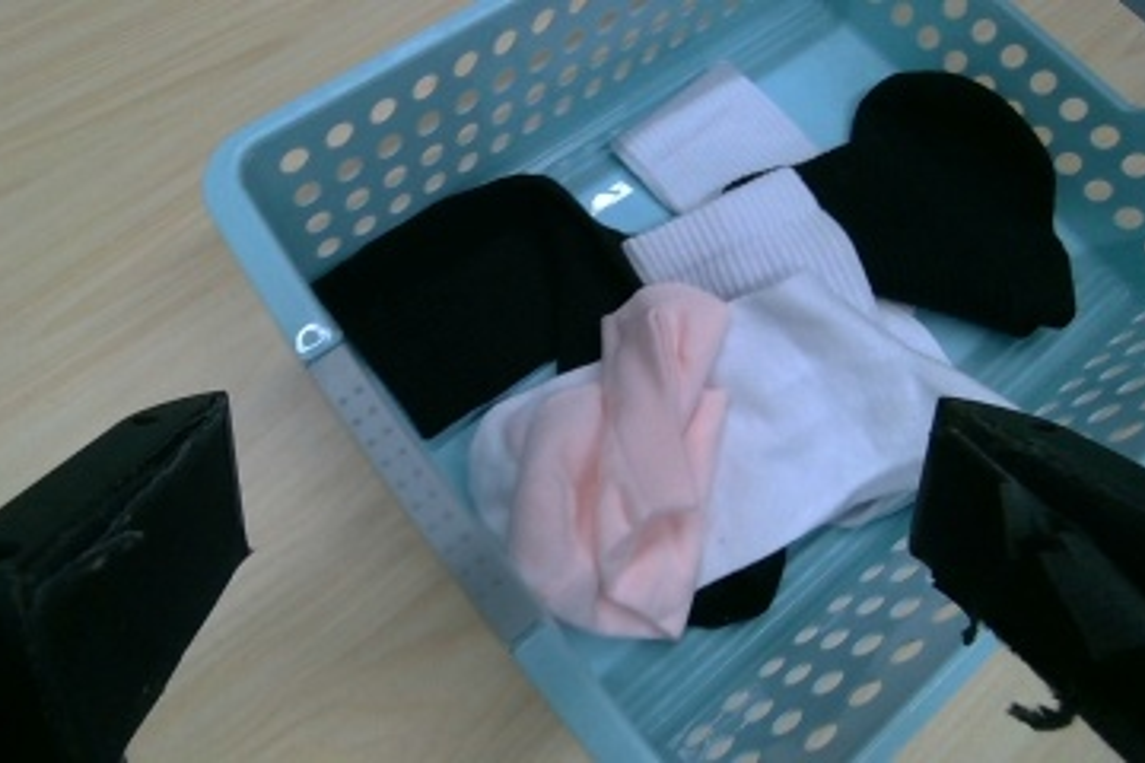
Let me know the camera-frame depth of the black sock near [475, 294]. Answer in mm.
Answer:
Somewhere near 251 millimetres.
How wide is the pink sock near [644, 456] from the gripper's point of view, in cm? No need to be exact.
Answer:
I'd put it at 6 centimetres.
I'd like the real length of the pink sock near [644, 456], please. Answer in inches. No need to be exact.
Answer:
Roughly 4 inches.
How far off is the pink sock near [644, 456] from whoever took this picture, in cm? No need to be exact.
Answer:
Depth: 21 centimetres.
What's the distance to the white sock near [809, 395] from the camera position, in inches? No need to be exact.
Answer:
Depth: 9 inches.
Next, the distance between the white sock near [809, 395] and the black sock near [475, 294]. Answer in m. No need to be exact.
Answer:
Approximately 0.12 metres.
